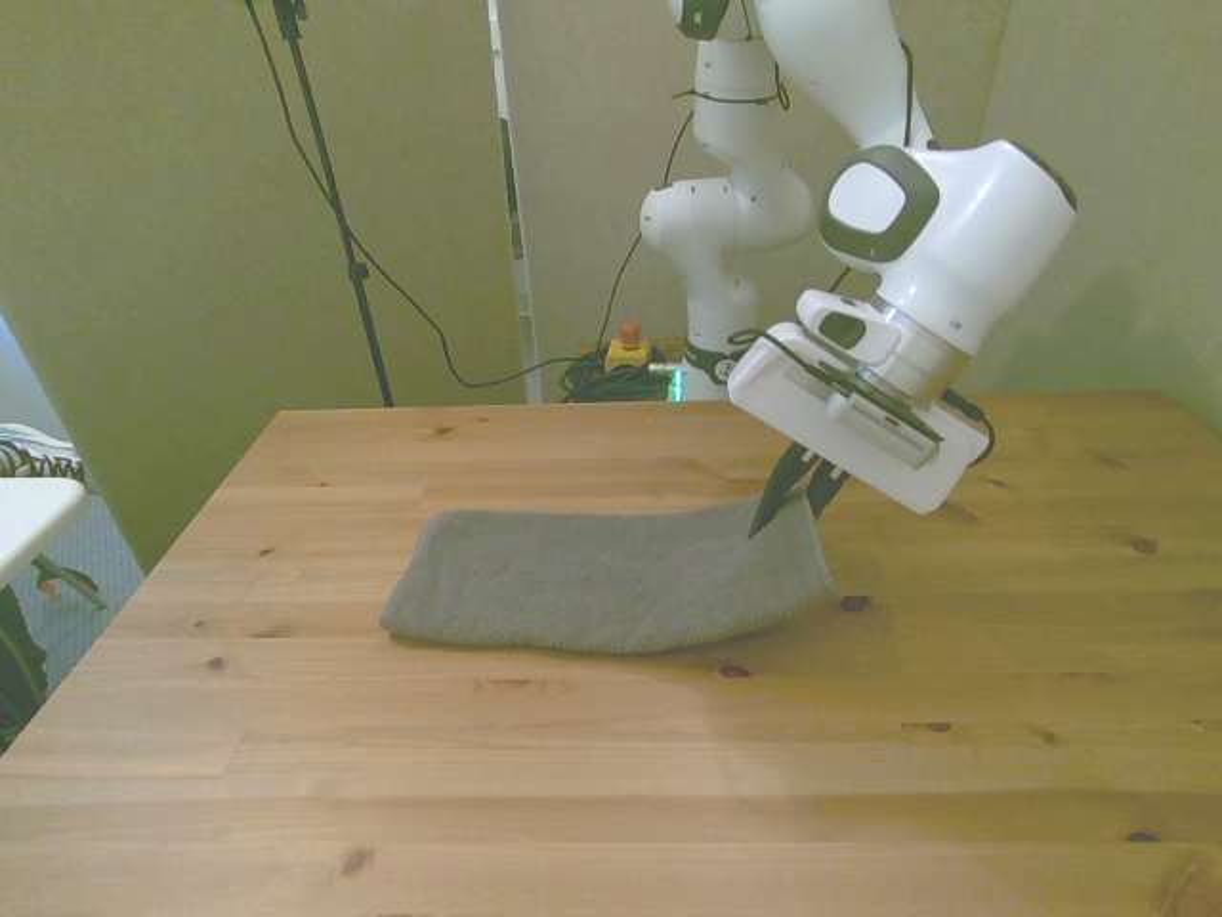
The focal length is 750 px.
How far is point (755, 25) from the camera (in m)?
0.815
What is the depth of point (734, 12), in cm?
79.7
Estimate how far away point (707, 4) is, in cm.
78.4
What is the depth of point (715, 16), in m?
0.796
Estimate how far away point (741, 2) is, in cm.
78.4
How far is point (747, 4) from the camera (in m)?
0.786
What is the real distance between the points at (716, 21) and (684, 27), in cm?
3.7
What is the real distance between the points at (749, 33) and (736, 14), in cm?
3.7
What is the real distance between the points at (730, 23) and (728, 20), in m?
0.006
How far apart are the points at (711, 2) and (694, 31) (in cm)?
4.6
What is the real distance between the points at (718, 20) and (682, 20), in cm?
3.9
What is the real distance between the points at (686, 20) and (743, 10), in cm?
6.1
